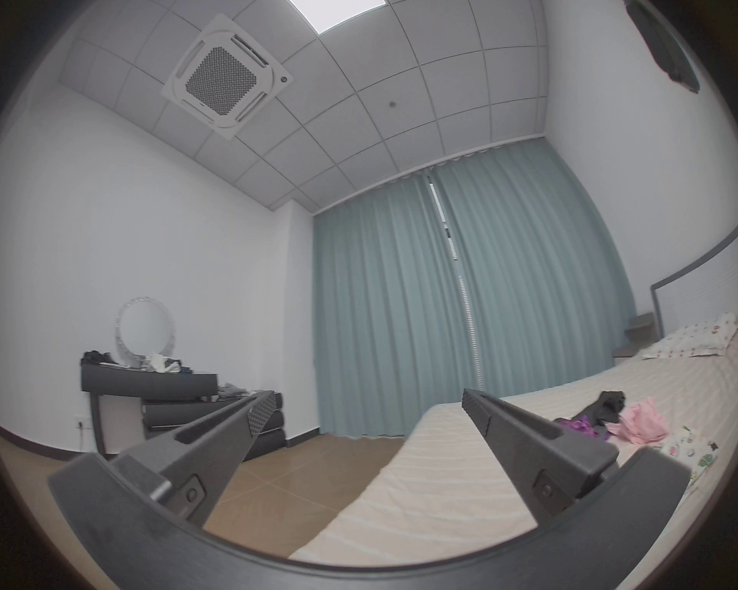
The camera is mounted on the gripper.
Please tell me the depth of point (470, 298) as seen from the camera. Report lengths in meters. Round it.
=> ~1.6 m
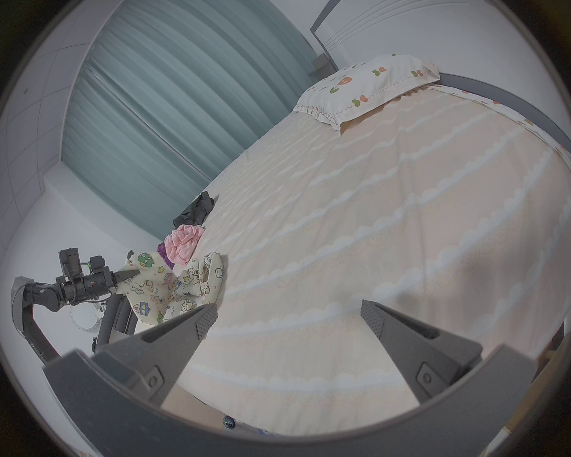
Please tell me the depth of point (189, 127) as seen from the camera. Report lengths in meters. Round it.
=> ~1.2 m
